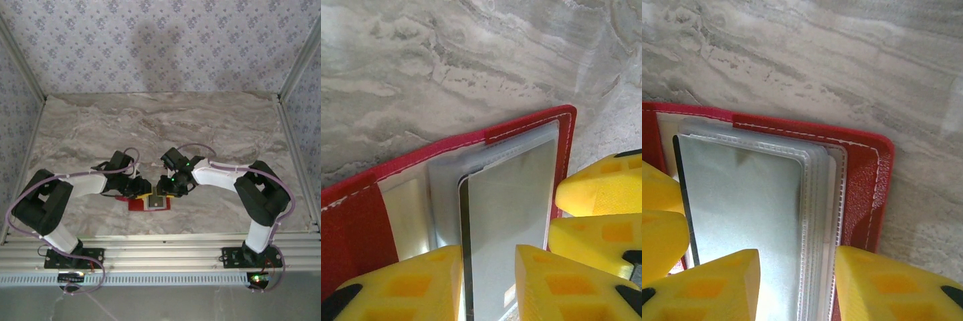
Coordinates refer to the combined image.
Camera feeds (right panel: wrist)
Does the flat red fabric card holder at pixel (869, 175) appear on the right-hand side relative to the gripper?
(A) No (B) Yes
(B) Yes
